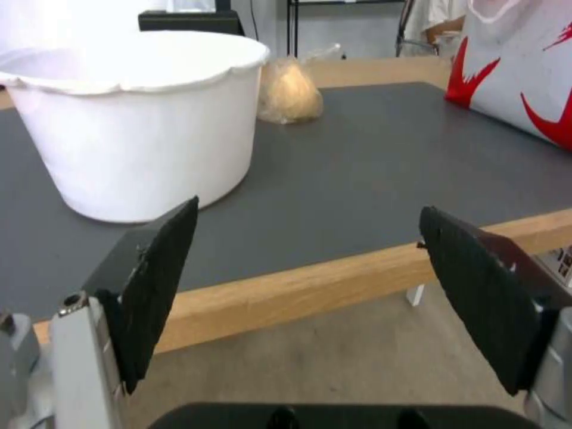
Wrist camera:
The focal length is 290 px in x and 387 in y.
**Give the depth of point 69,277 relative to the camera.**
About 20.0 cm.

**Measure how far point 263,173 and point 533,44 are from each other.**
Just about 35.6 cm.

**distance camera point 533,44**
It's roughly 35.8 cm from the lens.

**I'd like the distance from the camera to point 236,265.**
It's roughly 21.6 cm from the lens.

